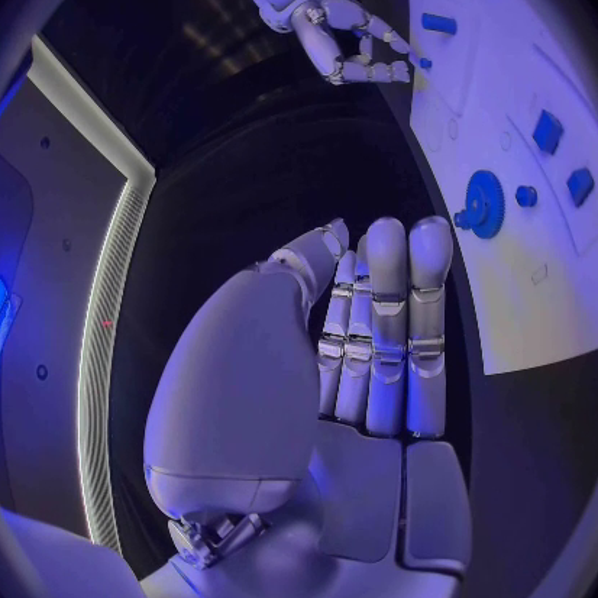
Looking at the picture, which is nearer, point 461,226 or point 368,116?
point 461,226

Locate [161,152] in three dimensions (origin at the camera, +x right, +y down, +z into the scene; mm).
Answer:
(-1203, -1040, 1292)

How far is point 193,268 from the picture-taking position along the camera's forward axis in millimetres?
746

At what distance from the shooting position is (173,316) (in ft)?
2.385

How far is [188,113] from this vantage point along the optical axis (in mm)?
1081

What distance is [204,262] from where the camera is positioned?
0.723 metres

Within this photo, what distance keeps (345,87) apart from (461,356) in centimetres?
104.4

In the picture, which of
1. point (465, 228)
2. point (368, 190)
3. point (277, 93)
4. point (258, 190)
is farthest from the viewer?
point (277, 93)

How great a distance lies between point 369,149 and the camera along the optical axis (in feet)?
1.898

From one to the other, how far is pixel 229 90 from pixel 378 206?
1218mm

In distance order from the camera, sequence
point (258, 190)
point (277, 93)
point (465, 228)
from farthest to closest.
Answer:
point (277, 93) → point (258, 190) → point (465, 228)

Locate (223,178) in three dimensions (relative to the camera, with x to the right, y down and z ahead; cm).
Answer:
(-36.3, -46.8, 84.4)

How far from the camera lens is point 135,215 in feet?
3.983

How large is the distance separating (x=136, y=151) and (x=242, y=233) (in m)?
1.674

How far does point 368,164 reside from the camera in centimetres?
56.4

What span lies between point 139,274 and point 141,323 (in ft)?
1.025

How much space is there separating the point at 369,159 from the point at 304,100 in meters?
0.544

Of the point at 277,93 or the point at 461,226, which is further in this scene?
the point at 277,93

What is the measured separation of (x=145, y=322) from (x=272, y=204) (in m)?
0.791

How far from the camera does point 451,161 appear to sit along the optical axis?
199 millimetres

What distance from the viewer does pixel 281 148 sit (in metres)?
0.740

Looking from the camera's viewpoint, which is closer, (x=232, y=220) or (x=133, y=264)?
(x=232, y=220)

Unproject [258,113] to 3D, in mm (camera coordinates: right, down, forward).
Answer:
(-230, -859, 930)
